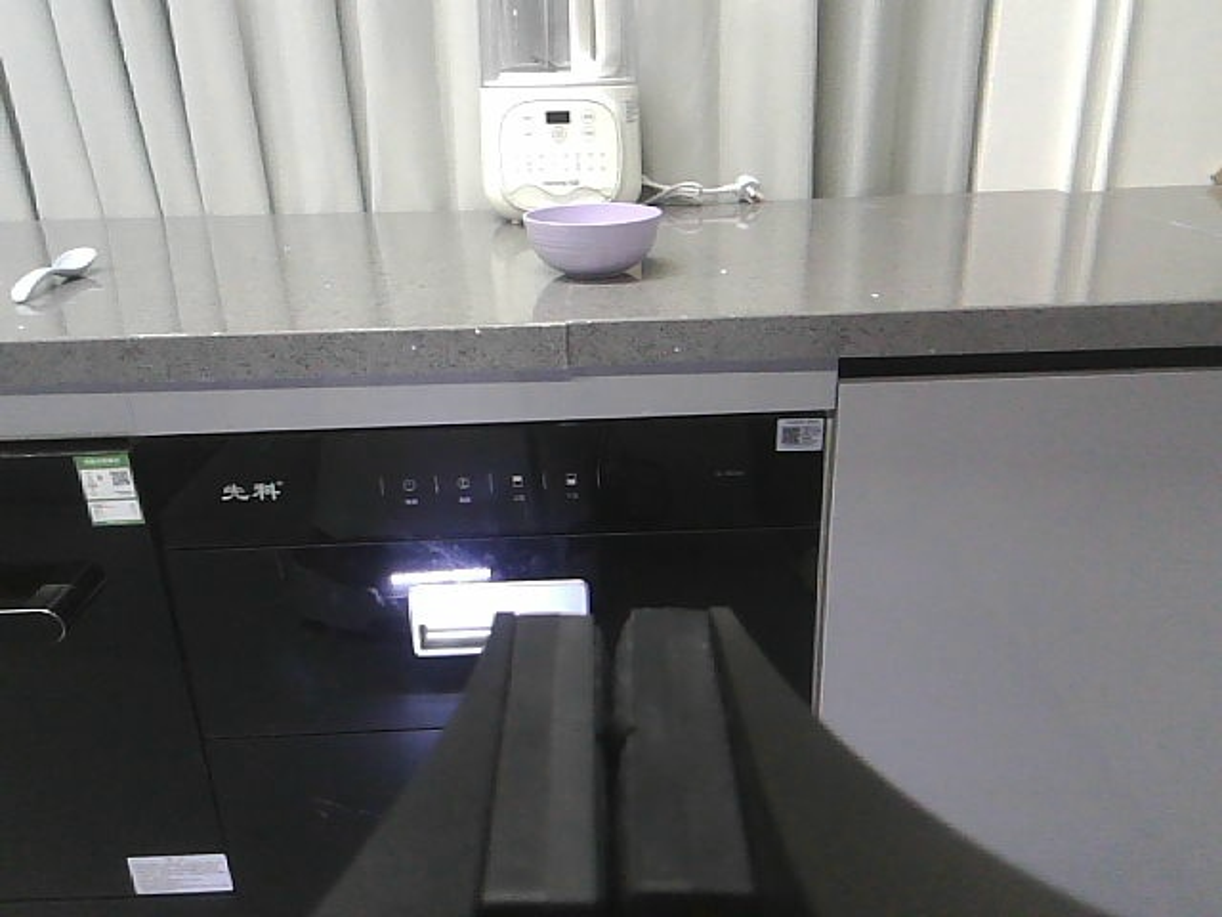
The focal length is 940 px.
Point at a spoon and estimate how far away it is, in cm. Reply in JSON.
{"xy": [52, 274], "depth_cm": 93.9}
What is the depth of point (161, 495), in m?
0.826
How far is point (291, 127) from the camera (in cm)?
134.3
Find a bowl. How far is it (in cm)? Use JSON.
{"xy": [592, 237], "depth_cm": 86.1}
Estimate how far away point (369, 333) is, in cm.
76.4
